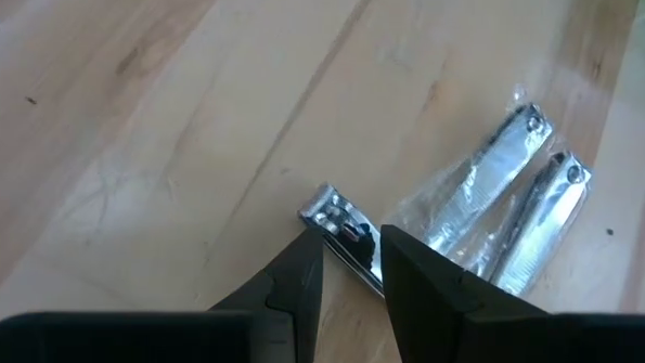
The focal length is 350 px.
- Checking: how far is point (26, 215) from my camera right now? Use meters. Just the number.
= 0.099
- Please tell me the depth of point (7, 39) as seen from the camera. Use meters. Just the number.
= 0.104
- Would you say point (177, 254) sits under 0.05 metres away from the camera? (yes/no)
= no
- Can you tell how far point (90, 109) is from the camera? Use meters. Just the number.
= 0.107
- Point (7, 39) is how far from point (93, 24)? Use meters. Just the number.
= 0.023
- In the actual world, point (26, 215) is how far from point (192, 52)? Use meters. Just the number.
= 0.069
